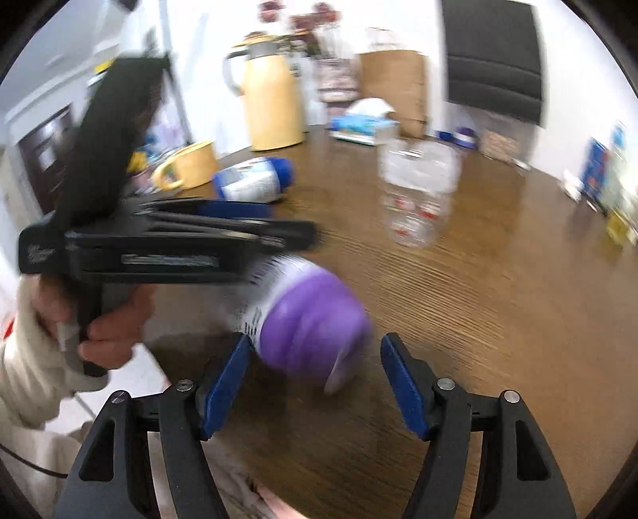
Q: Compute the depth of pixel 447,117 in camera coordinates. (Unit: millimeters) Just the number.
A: 533
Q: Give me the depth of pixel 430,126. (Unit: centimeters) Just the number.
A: 58.5
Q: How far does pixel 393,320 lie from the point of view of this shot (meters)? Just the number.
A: 0.169
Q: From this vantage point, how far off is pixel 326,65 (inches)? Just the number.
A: 20.9
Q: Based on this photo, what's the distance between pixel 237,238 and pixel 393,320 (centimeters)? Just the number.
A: 12.6
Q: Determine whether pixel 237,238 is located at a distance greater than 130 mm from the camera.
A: No
